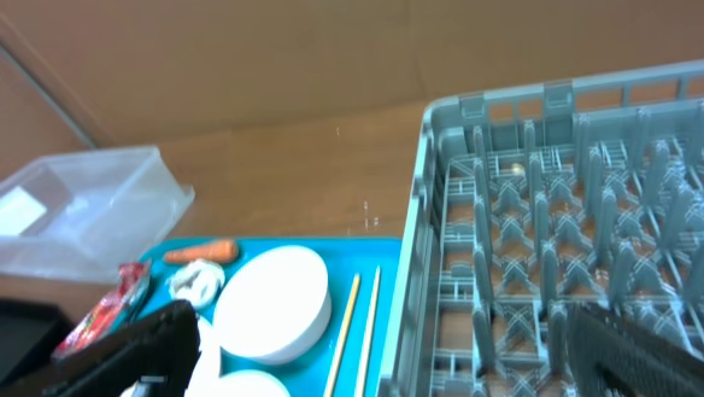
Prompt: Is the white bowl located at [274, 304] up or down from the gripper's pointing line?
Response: Down

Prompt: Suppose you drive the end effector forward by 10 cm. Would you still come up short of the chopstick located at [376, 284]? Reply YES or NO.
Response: YES

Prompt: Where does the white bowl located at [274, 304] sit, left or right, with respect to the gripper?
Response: Left

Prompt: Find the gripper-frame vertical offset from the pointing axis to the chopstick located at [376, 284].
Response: Down: 21 cm

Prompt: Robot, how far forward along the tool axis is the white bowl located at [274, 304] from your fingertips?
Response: Roughly 23 cm

